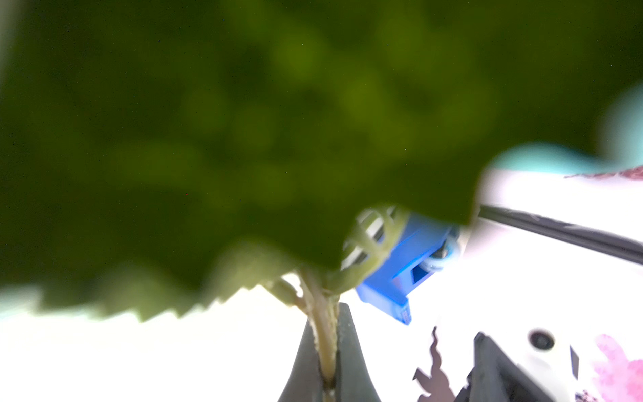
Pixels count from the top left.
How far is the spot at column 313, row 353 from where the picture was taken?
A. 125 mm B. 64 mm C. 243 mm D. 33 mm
B.

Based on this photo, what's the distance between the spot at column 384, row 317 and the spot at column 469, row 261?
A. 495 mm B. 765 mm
A.

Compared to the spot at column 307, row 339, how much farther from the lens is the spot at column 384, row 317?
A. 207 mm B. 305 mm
B.

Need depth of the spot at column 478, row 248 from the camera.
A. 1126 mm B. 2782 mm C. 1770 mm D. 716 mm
D.

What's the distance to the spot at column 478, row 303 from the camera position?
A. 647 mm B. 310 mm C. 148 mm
A.

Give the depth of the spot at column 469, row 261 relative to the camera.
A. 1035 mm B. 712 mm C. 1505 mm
B.

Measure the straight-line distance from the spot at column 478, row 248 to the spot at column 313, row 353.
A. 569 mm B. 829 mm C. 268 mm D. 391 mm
B.

